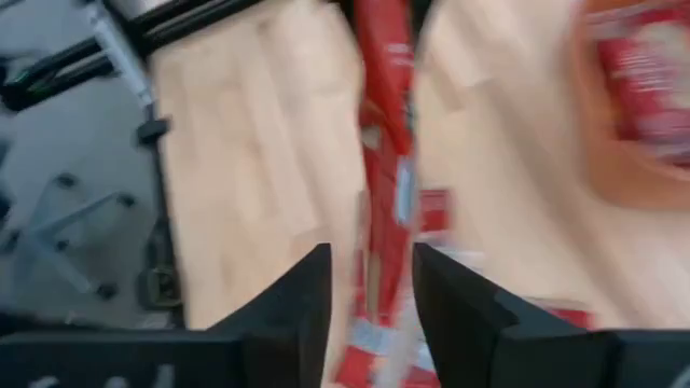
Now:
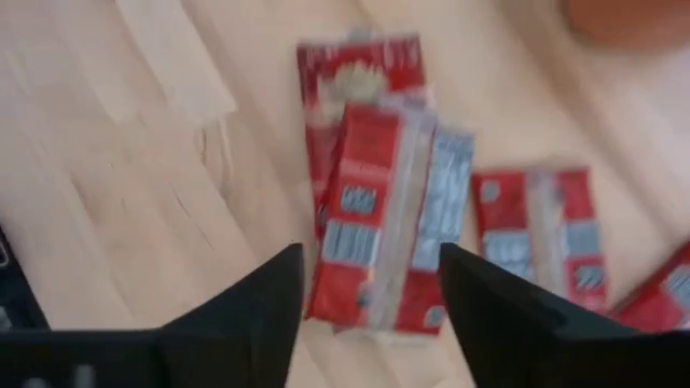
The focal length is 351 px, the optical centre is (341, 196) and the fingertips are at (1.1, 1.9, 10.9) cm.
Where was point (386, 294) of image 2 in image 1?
[388, 377]
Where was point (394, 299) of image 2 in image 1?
[393, 383]
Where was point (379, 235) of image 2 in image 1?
[389, 333]
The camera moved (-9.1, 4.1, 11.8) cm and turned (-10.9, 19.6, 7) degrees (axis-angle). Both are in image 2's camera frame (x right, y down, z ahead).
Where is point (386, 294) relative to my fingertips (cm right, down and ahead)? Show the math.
In image 1: (388, 377)
Lens distortion: small
Corrected for the turn = (388, 377) rotated by (10.9, -19.6, -7) degrees = (284, 300)
Shift in x = 284 - 386 = -102 px
Pixels from centre = 284 - 341 = -57 px
Depth = (focal length * move right - pixels from centre * move ahead) / shift = (351 * (-9.1) - (-57) * 11.8) / (-102) = (-3194.1 - (-672.6)) / (-102) = -2521.5 / (-102) = 24.7 cm
Right of the camera = (x - centre x) * depth / focal length = (386 - 341) * 24.7 / 351 = 3.2 cm
Down from the camera = (y - centre y) * depth / focal length = (294 - 196) * 24.7 / 351 = 6.9 cm
Offset = (right, down, depth) - fingertips = (3.2, 6.9, 24.7) - (1.1, 1.9, 10.9) = (2.1, 5.0, 13.8) cm
If I closed now, would that point be between the fingertips? no
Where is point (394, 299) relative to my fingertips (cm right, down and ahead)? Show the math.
In image 1: (393, 383)
Lens distortion: small
Corrected for the turn = (393, 383) rotated by (10.9, -19.6, -7) degrees = (289, 304)
Shift in x = 289 - 394 = -105 px
Pixels from centre = 289 - 341 = -52 px
Depth = (focal length * move right - pixels from centre * move ahead) / shift = (351 * (-9.1) - (-52) * 11.8) / (-105) = (-3194.1 - (-613.6)) / (-105) = -2580.5 / (-105) = 24.6 cm
Right of the camera = (x - centre x) * depth / focal length = (394 - 341) * 24.6 / 351 = 3.7 cm
Down from the camera = (y - centre y) * depth / focal length = (299 - 196) * 24.6 / 351 = 7.2 cm
Offset = (right, down, depth) - fingertips = (3.7, 7.2, 24.6) - (1.1, 1.9, 10.9) = (2.6, 5.3, 13.7) cm
If I closed now, would that point be between the fingertips? no
